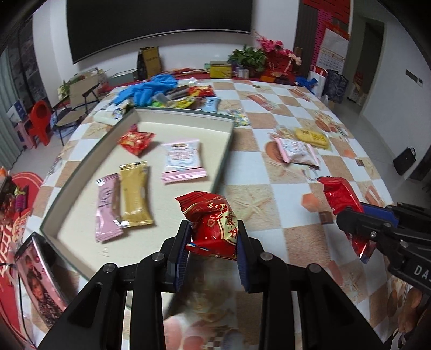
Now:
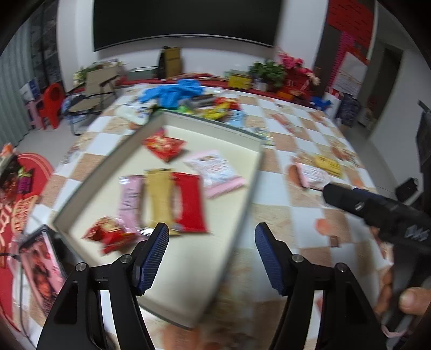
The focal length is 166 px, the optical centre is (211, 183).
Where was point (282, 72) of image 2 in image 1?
[261, 56]
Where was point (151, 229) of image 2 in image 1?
[126, 221]
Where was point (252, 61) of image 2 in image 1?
[231, 49]
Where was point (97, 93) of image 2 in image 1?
[81, 103]
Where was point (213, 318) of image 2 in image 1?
[192, 310]
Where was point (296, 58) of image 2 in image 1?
[274, 41]
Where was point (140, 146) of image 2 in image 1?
[116, 146]
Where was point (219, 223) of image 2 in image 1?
hidden
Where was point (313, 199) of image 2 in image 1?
[296, 174]
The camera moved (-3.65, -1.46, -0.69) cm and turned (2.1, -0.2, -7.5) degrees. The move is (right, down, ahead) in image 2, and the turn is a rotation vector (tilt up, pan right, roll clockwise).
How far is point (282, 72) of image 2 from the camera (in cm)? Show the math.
Same point in image 1: (261, 56)
Lens distortion: too large to triangulate
Estimated depth ≈ 104.6 cm
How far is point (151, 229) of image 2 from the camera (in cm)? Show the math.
Same point in image 1: (126, 221)
Lens distortion: too large to triangulate
Estimated depth ≈ 17.1 cm
